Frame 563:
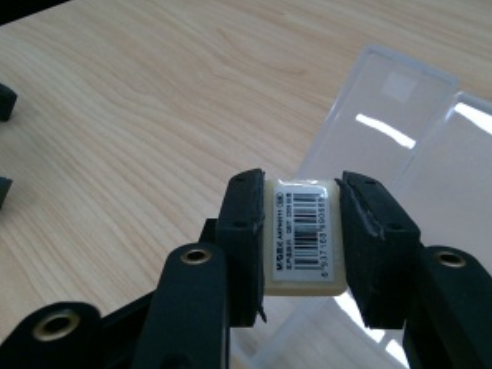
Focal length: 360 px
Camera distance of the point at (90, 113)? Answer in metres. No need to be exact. 0.25 meters.
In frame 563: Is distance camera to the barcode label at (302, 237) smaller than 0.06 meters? No.
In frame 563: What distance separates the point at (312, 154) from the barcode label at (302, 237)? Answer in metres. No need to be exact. 0.12 meters.
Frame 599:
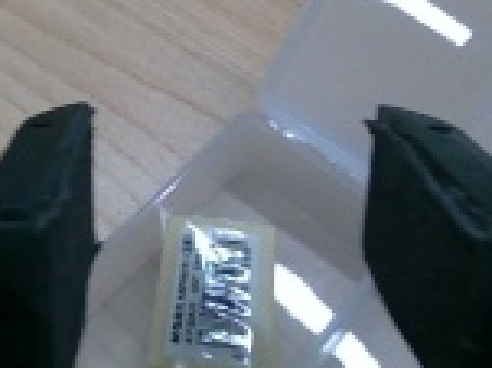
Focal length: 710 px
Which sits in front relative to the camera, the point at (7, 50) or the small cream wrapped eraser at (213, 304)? The small cream wrapped eraser at (213, 304).
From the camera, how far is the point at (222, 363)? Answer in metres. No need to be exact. 0.14 meters.
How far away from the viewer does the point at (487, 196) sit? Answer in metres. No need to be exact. 0.08 meters.
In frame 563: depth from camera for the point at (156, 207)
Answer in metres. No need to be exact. 0.20 meters.
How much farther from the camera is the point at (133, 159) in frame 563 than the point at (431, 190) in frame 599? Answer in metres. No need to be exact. 0.14 meters.
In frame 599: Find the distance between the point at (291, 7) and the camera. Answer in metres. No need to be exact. 0.20 meters.
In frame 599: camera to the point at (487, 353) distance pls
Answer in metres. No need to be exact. 0.08 meters.
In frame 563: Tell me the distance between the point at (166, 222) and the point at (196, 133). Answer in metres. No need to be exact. 0.07 meters.
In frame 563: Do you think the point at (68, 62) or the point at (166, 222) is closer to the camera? The point at (166, 222).
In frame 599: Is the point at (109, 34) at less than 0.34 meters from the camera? Yes.
